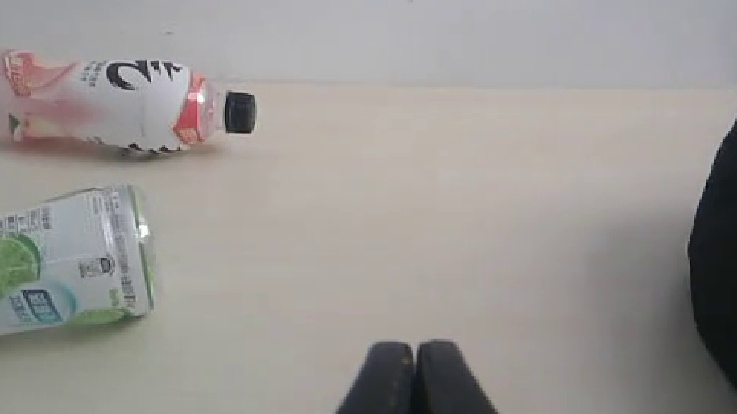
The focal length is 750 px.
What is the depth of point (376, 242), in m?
0.479
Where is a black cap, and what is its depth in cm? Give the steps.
Pixel: (240, 103)
Opposite edges: (237, 131), (242, 93)
Apparent size = √((242 − 237)² + (131 − 93)²) = 38 px
Physical size ≈ 2.8 cm
Depth = focal length × physical size / apparent size = 750 × 2.8 / 38 = 55.3 cm
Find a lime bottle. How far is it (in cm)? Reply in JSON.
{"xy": [61, 261], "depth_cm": 35.1}
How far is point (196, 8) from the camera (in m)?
0.647
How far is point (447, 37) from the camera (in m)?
0.679
